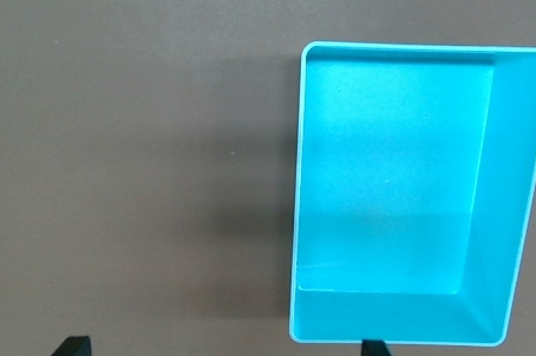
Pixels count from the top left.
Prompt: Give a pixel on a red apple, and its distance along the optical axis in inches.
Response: I don't see a red apple.

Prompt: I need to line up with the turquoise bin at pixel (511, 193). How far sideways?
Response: Should be 11.1 inches to the right.

